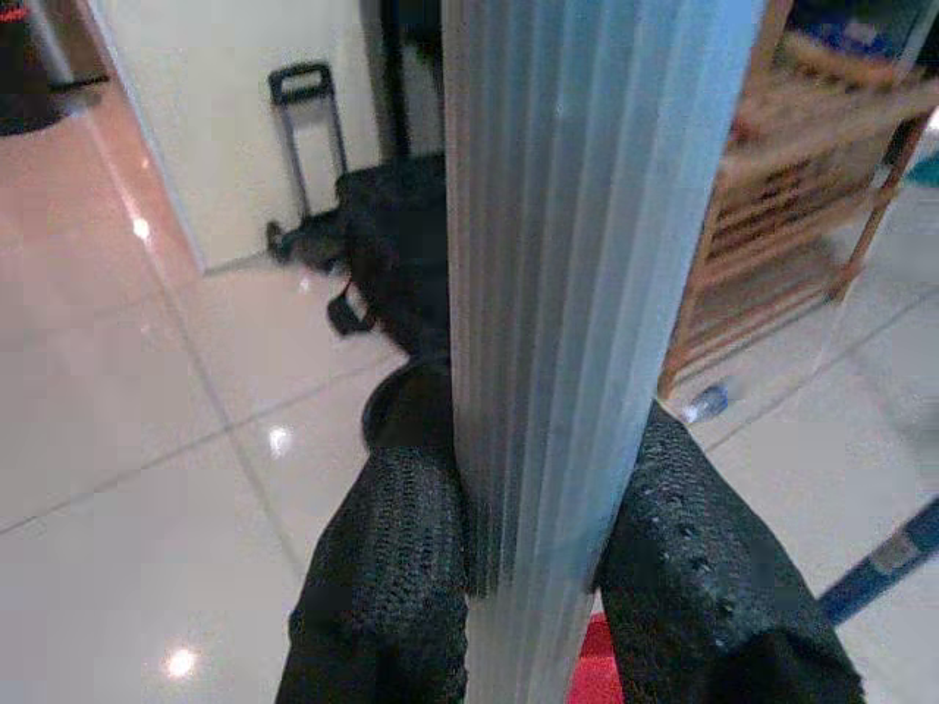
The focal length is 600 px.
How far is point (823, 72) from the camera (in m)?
1.07
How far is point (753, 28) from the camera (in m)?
0.05
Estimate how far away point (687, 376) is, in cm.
112.9
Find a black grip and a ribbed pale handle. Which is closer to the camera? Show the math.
Black grip: at (282, 96), depth ≈ 129.9 cm
Ribbed pale handle: at (552, 348), depth ≈ 5.6 cm
Depths: 5.6 < 129.9
Closer to the camera: ribbed pale handle
